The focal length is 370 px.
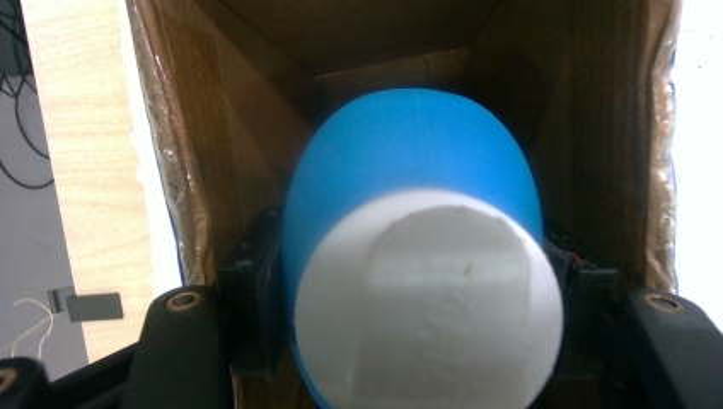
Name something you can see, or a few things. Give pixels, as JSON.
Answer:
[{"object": "blue cup", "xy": [410, 171]}]

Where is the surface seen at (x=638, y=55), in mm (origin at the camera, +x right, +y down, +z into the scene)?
(51, -28, 68)

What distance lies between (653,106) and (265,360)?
0.086m

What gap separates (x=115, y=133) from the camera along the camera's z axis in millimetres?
271

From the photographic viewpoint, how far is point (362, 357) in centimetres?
6.1

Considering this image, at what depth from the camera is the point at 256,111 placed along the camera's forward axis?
12.2 cm

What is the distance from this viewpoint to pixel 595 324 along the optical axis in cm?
7.1

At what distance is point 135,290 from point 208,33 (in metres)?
0.260

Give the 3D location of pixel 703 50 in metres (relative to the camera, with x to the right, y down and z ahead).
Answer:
(0.194, -0.088, 0.209)

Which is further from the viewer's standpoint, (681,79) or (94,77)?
(94,77)

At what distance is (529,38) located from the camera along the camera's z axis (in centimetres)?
11.2

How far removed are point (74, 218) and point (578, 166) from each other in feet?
1.110

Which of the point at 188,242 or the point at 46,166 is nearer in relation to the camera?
the point at 188,242

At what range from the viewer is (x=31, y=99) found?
3.228 feet

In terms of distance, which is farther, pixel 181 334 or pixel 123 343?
pixel 123 343

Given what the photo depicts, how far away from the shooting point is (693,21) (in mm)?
208

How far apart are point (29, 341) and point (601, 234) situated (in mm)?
1490

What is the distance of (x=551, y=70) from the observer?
0.107 meters
